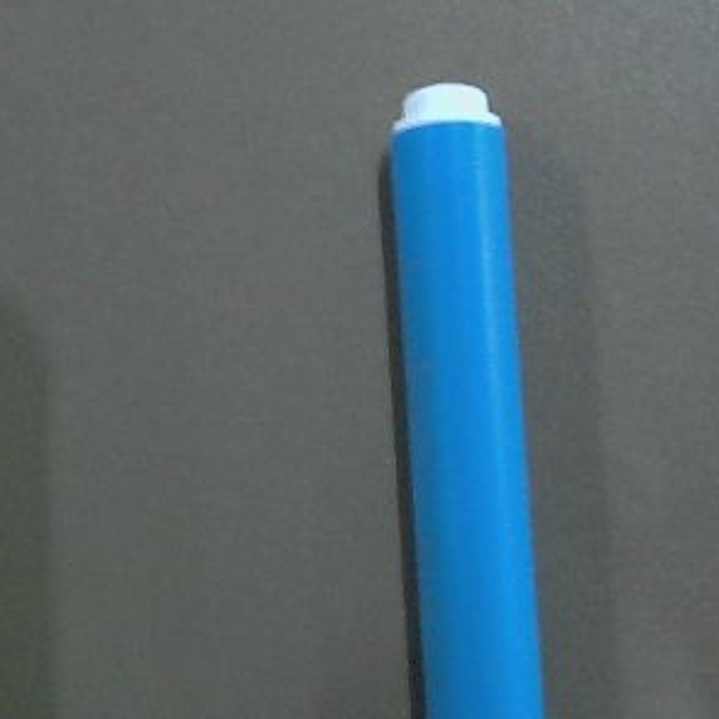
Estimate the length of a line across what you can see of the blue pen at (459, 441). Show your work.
Real size ≈ 1.4 cm
Opposite edges: (412, 445), (522, 438)
Size in the image = sqrt((522 - 412)^2 + (445 - 438)^2) = 110 px
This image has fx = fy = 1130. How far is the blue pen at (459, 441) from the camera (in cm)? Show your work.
Distance = focal length * real size / size in the image = 1130 * 1.4 / 110 = 14.4 cm
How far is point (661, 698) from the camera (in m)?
0.154
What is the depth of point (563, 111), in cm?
16.4
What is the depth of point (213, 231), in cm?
16.3
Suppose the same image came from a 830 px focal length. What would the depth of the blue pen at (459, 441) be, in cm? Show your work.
Distance = focal length * real size / size in the image = 830 * 1.4 / 110 = 10.6 cm
